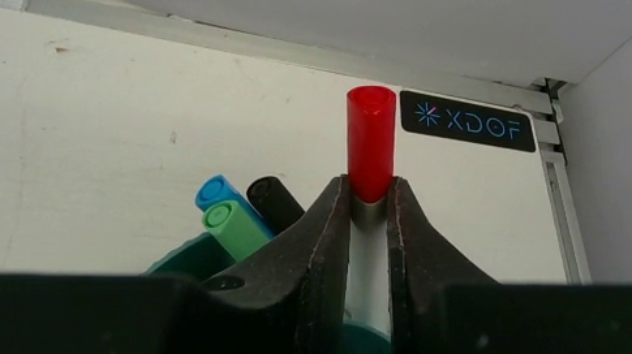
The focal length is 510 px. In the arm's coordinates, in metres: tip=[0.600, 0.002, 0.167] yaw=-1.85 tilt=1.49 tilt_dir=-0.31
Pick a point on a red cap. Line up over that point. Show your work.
Red cap: at (372, 104)
Spot straight below the gripper: (369, 191)
Offset right in the image ≈ -0.010 m
Offset up in the image ≈ 0.009 m
Image right, in the arm's axes = (cos(yaw), sin(yaw)) = (cos(-1.85), sin(-1.85)) = (-0.276, -0.961)
Image up, in the arm's axes = (-sin(yaw), cos(yaw)) = (0.961, -0.276)
Move = offset right * image right + offset up * image up = -0.010 * (-0.276, -0.961) + 0.009 * (0.961, -0.276) = (0.011, 0.007) m
Target = tip + move = (0.600, 0.002) + (0.011, 0.007) = (0.611, 0.009) m
Length of the move = sqrt(0.011^2 + 0.007^2) = 0.013 m
Already lined up (within 0.02 m)? 0.013 < 0.02, so yes
